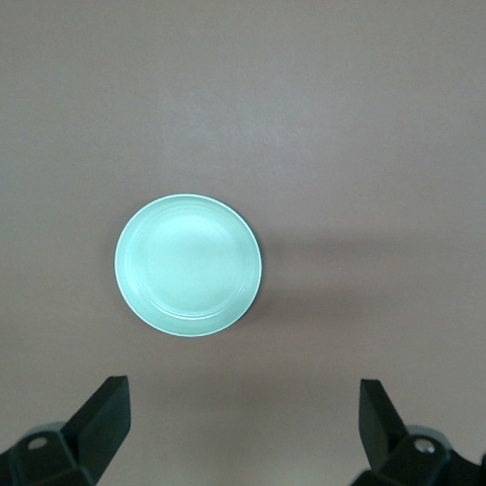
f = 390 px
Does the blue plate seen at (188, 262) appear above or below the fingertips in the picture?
above

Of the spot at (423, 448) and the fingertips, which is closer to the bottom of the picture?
the spot at (423, 448)

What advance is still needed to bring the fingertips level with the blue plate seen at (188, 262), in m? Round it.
0.39 metres

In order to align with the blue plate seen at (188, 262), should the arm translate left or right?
left

